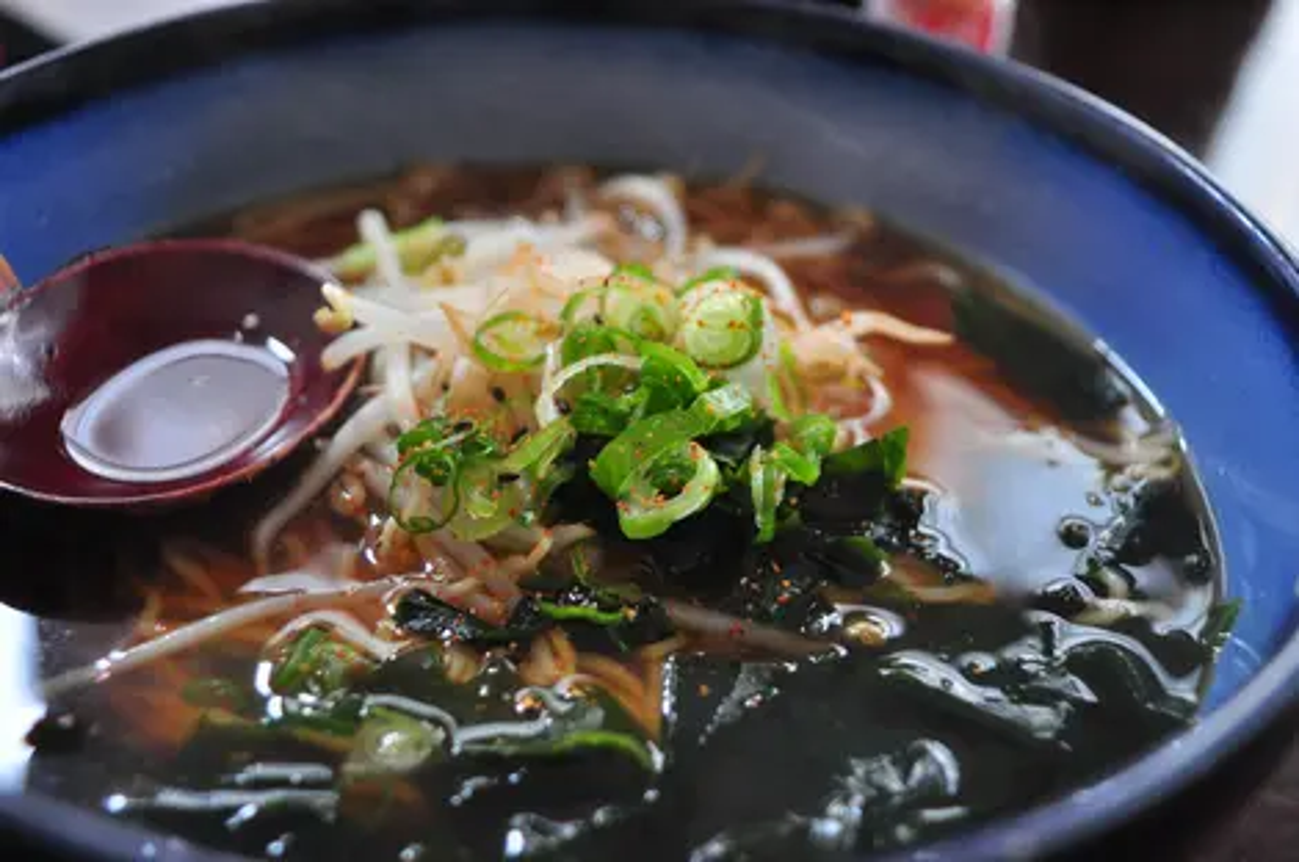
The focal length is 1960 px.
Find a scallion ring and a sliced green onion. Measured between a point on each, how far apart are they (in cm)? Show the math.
Scallion ring: at (659, 501), depth: about 27.9 cm
Sliced green onion: at (438, 468), depth: about 28.3 cm
Gap in the image plane: about 3.2 cm
Depth gap = 28.3 - 27.9 = 0.4 cm
Distance = sqrt(gap in the image plane^2 + depth gap^2) = sqrt(3.2^2 + 0.4^2) = 3.2 cm
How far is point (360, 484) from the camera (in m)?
0.301
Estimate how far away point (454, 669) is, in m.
0.275
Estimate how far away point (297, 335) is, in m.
0.323
